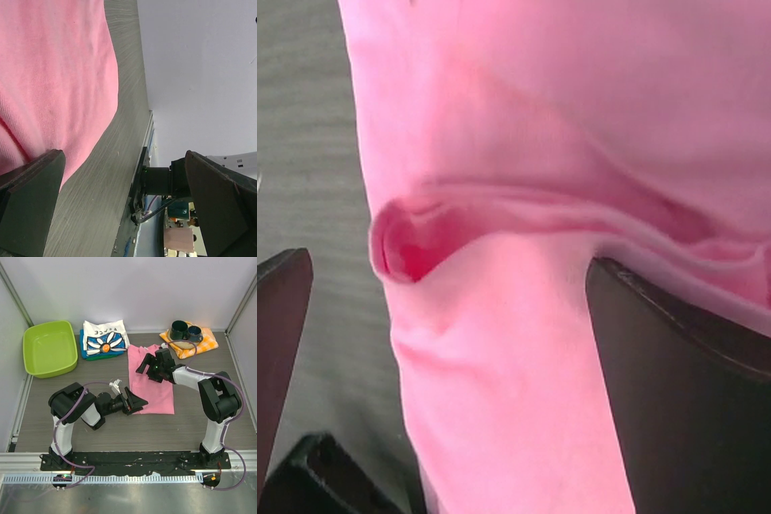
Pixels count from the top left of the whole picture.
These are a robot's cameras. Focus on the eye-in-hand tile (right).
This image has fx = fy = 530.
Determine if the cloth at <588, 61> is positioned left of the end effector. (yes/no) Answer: No
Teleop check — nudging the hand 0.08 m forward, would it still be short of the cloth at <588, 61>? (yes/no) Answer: No
